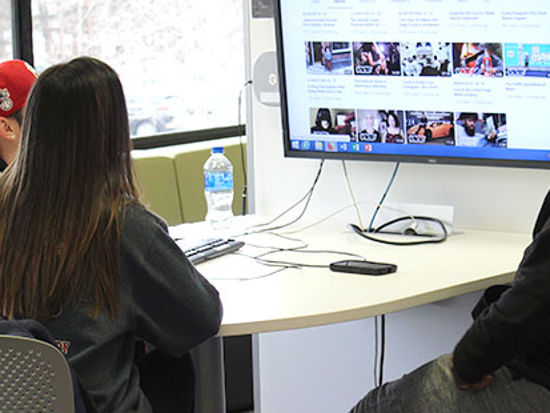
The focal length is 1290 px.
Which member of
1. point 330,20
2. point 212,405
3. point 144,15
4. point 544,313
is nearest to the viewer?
point 544,313

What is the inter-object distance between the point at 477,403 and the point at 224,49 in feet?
10.8

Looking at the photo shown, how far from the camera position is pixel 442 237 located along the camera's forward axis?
9.32 ft

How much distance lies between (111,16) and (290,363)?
1975 millimetres

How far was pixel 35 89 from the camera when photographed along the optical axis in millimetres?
2032

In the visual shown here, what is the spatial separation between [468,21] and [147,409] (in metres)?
1.09

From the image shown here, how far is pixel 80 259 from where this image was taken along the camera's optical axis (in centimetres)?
200

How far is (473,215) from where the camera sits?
9.65 ft

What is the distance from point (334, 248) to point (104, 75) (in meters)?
0.92

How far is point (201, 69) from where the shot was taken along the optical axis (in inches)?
203

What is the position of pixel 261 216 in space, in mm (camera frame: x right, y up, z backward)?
(-33, -25, -3277)

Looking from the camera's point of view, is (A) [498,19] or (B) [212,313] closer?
(B) [212,313]

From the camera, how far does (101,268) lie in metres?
2.00

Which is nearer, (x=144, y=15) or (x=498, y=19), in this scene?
(x=498, y=19)

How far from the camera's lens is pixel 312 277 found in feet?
8.12

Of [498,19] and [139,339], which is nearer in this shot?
[139,339]

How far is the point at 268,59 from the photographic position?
3.20 m

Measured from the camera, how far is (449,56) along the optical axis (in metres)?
2.73

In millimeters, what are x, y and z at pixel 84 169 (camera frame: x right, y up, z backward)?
(-291, 56, -2023)

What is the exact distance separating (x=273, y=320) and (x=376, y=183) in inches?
40.3

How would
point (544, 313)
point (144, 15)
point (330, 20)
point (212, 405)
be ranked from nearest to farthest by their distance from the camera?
point (544, 313) < point (212, 405) < point (330, 20) < point (144, 15)

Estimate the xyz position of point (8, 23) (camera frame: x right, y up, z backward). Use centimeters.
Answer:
(-88, 61, -441)

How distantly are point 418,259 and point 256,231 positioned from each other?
0.58 meters
